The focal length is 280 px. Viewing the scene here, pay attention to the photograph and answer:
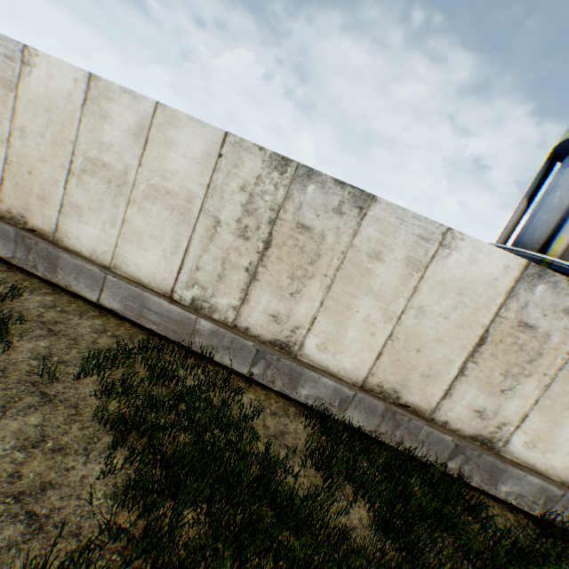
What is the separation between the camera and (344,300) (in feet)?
15.2

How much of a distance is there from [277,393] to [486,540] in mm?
3633

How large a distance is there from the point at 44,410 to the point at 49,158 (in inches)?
166

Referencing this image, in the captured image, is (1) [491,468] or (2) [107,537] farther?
(1) [491,468]

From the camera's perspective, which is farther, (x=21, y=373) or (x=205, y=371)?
(x=205, y=371)

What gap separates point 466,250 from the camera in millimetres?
4234

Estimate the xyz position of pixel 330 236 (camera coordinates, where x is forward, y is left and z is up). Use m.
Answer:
(4.48, -0.72, 0.76)

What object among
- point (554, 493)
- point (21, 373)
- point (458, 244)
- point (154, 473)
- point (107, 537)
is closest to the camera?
point (107, 537)

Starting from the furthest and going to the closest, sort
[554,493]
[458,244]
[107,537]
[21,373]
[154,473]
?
[554,493]
[458,244]
[21,373]
[154,473]
[107,537]

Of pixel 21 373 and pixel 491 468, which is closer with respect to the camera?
pixel 21 373

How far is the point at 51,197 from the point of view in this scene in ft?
16.6

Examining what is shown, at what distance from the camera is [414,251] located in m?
4.34

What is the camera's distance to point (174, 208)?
15.6ft

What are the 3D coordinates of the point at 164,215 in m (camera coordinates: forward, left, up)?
(4.81, 2.04, 1.17)

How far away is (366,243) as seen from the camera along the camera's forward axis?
442cm

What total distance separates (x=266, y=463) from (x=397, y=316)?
2874 millimetres

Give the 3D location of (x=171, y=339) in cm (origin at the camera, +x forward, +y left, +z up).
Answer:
(518, 206, -100)

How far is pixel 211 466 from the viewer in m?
3.14

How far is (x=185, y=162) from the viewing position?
4598 millimetres

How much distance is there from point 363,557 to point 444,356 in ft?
9.73

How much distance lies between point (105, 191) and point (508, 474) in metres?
8.30

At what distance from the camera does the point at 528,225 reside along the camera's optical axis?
10930mm

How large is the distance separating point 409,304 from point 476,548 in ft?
10.6
